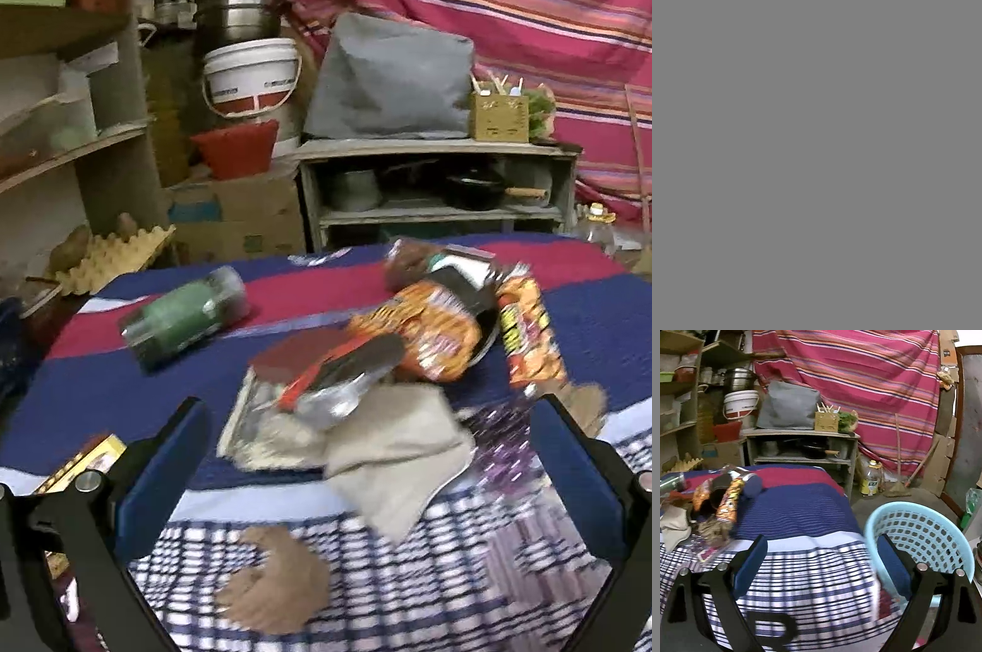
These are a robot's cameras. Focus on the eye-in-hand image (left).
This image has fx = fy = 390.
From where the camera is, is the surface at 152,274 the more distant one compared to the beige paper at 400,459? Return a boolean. true
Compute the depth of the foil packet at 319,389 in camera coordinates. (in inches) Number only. 7.6
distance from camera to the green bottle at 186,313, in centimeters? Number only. 35.5
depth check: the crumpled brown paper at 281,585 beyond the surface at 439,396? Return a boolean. false
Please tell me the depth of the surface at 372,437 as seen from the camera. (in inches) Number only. 8.5
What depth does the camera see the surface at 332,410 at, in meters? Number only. 0.194
